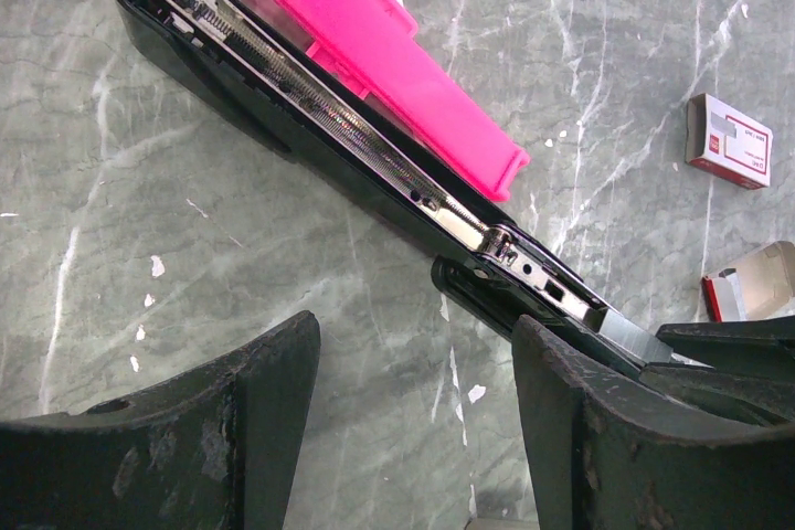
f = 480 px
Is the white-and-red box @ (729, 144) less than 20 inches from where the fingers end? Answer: Yep.
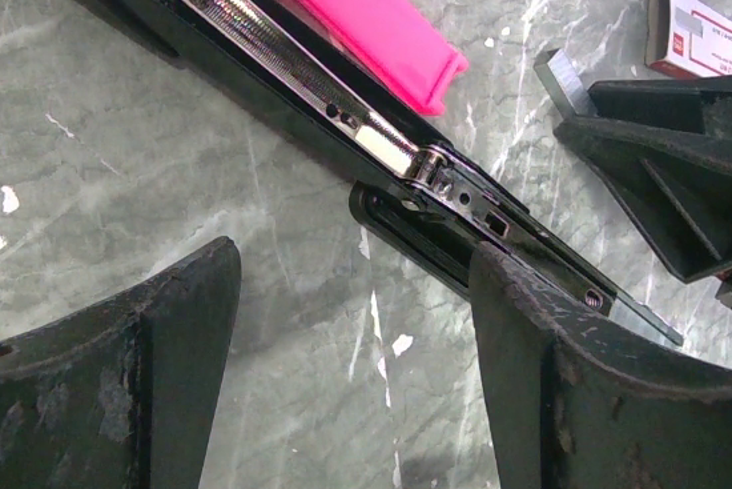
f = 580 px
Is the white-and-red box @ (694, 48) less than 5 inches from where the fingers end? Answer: Nope.
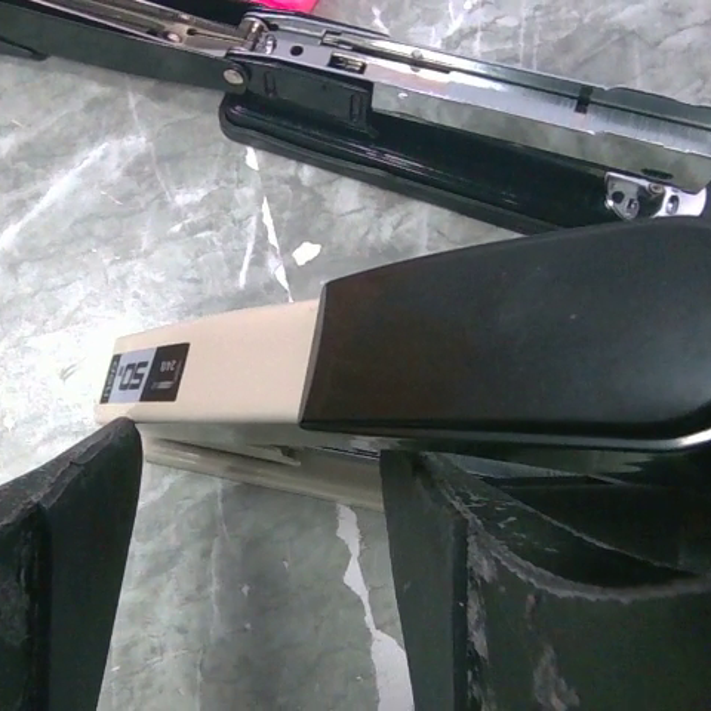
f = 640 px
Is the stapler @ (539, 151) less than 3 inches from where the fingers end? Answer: Nope.
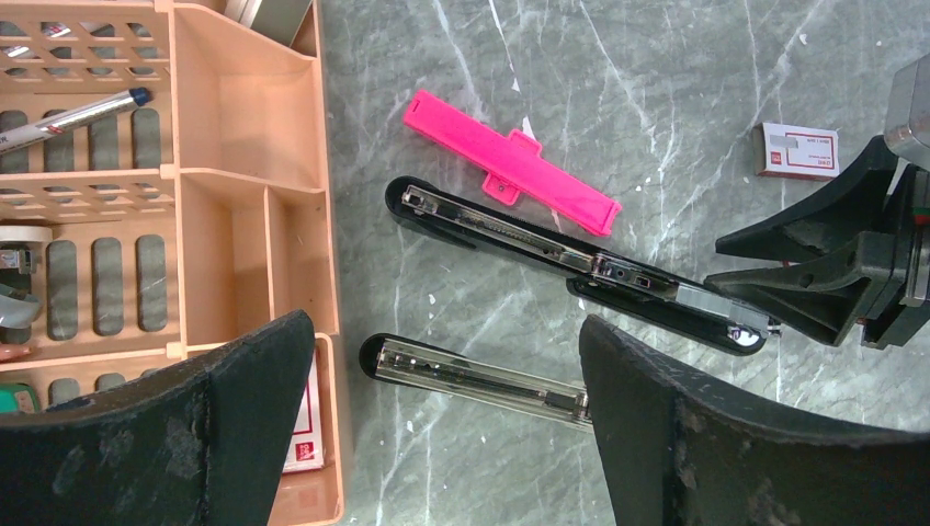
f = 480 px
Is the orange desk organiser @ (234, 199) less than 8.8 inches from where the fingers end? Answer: Yep.
